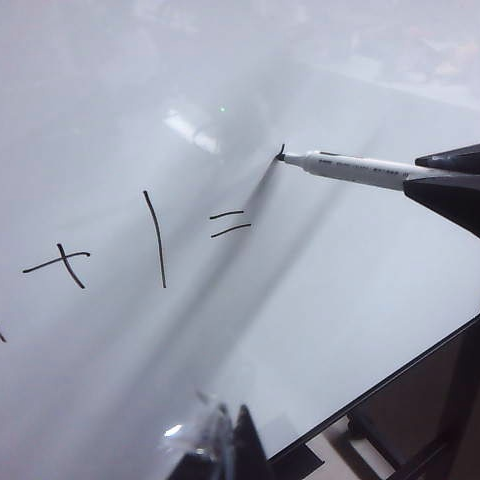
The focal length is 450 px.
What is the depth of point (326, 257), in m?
0.381
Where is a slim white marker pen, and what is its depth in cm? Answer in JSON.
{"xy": [384, 174], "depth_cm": 25.4}
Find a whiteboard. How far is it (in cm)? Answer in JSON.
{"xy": [87, 104], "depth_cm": 22.0}
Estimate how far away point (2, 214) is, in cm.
22.0
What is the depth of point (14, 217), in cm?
22.4
